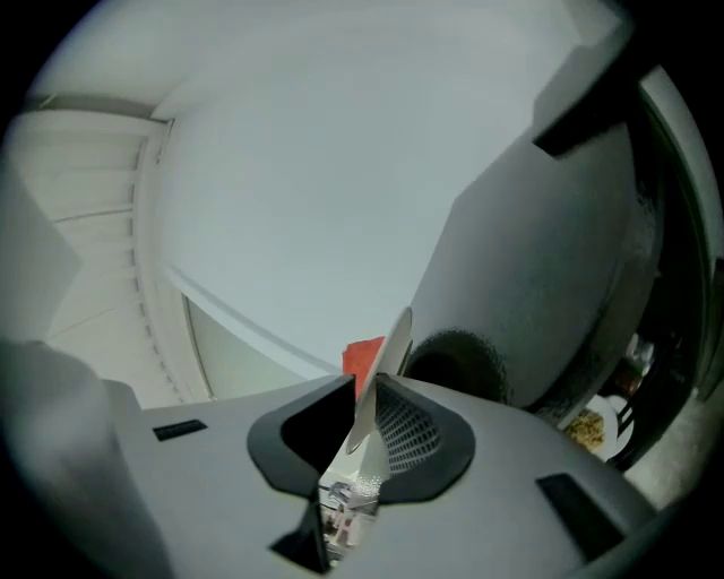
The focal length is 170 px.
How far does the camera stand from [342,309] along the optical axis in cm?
46.5

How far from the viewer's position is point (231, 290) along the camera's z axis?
573 millimetres

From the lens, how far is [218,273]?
56.7 centimetres

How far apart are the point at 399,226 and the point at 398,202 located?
5.3 cm

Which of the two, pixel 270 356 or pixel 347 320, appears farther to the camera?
pixel 270 356

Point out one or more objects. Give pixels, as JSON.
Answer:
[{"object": "wedge", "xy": [362, 361]}, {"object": "food plate", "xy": [588, 429]}]

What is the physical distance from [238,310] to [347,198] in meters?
0.598

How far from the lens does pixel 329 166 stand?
0.355 meters

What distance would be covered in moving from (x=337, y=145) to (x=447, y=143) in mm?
250

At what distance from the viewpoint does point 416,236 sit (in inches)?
14.22

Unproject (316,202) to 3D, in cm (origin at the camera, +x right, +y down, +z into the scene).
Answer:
(-11.7, -21.7, 39.1)

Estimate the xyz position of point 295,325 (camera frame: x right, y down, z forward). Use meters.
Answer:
(-0.220, 0.115, 0.530)

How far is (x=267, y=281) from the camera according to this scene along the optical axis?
0.506 m

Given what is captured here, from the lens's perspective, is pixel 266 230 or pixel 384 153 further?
pixel 266 230

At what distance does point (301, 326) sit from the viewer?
1.724 feet

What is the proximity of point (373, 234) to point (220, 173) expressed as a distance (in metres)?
0.614

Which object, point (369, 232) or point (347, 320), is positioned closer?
point (369, 232)

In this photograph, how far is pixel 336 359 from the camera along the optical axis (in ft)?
1.745
